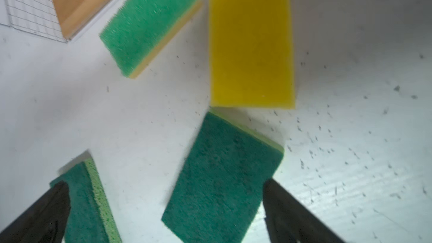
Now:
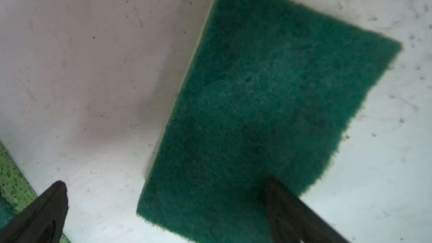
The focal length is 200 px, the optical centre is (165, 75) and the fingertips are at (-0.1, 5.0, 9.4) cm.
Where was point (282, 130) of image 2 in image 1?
[231, 188]
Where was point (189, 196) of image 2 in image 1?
[186, 215]
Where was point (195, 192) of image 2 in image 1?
[190, 214]
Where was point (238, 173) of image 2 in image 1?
[211, 208]
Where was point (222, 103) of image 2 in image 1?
[204, 167]
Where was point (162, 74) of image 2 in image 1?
[182, 146]
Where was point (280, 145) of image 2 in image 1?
[232, 196]
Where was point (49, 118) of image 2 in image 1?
[123, 160]
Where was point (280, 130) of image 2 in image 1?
[231, 188]
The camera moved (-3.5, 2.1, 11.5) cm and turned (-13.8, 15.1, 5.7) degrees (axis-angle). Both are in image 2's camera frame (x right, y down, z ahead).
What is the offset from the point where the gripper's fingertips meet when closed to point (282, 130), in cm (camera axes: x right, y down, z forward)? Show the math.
In image 1: (231, 188)
Lens distortion: small
Without the rotation = (231, 188) rotated by (13.8, -15.1, -5.7) degrees = (180, 124)
Disparity in x = 180 − 282 = -102 px
Pixels from centre = 180 − 165 = 15 px
Depth = (focal length × move right − pixels from centre × move ahead) ÷ disparity = (200 × (-3.5) − 15 × 11.5) ÷ (-102) = (-700 − 172.5) ÷ (-102) = -872.5 ÷ (-102) = 8.6 cm
Right of the camera ≈ 5.0 cm
Down from the camera ≈ 2.2 cm
From the fingertips = (right, down, depth) − fingertips = (5.0, 2.2, 8.6) − (-0.1, 5.0, 9.4) = (5.1, -2.8, -0.8) cm
Between the fingers? no
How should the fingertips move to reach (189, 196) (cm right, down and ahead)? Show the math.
In image 1: (186, 215)
Lens distortion: small
Without the rotation = (186, 215) rotated by (13.8, -15.1, -5.7) degrees = (143, 153)
Disparity in x = 143 − 189 = -46 px
Pixels from centre = 143 − 165 = -22 px
Depth = (focal length × move right − pixels from centre × move ahead) ÷ disparity = (200 × (-3.5) − (-22) × 11.5) ÷ (-46) = (-700 − (-253)) ÷ (-46) = -447 ÷ (-46) = 9.7 cm
Right of the camera ≈ 1.1 cm
Down from the camera ≈ 5.5 cm
From the fingertips = (right, down, depth) − fingertips = (1.1, 5.5, 9.7) − (-0.1, 5.0, 9.4) = (1.2, 0.5, 0.3) cm
Between the fingers? yes
